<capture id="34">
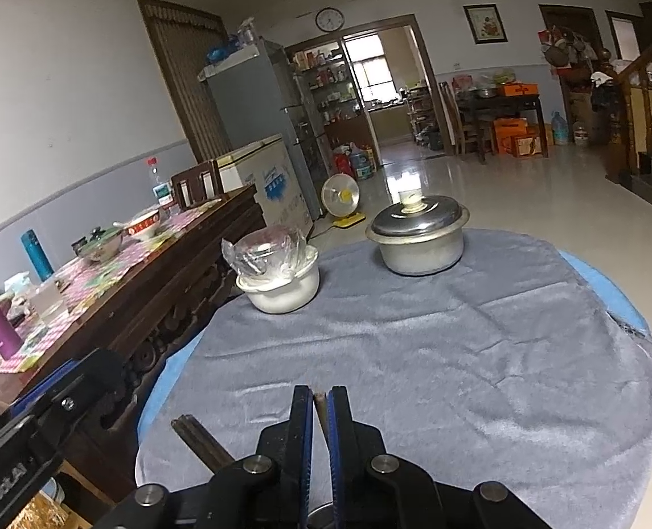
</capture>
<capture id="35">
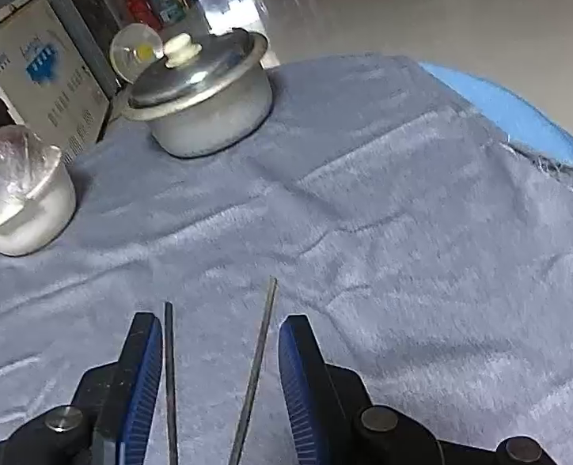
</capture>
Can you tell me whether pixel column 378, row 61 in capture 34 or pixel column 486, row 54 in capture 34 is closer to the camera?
pixel column 486, row 54 in capture 34
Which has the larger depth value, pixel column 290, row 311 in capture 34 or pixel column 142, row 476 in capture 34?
pixel column 290, row 311 in capture 34
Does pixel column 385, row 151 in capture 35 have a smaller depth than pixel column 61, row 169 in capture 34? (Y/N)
Y
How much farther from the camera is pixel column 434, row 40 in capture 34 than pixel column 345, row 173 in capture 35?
10.8ft
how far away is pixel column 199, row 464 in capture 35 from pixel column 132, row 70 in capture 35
8.7ft
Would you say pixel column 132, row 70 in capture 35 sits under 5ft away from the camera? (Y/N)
N
